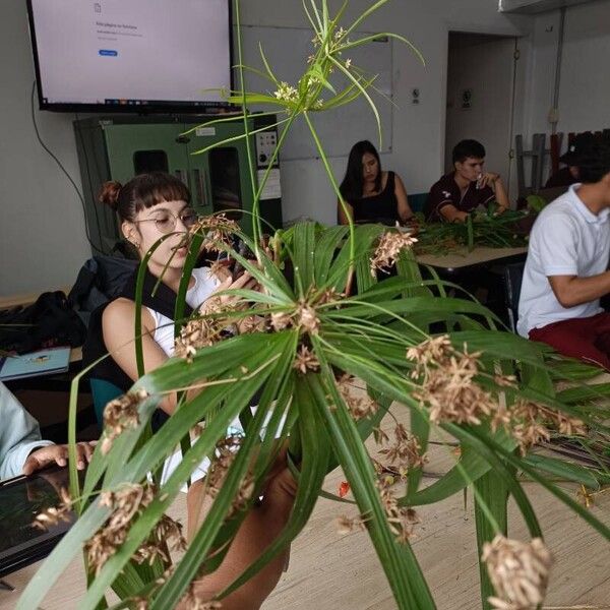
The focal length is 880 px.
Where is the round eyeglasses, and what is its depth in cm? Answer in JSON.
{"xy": [172, 220], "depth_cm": 192.5}
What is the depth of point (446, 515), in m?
1.43
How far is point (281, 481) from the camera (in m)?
1.10
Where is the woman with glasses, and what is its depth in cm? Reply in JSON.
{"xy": [120, 370], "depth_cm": 188.6}
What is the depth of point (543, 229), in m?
2.25
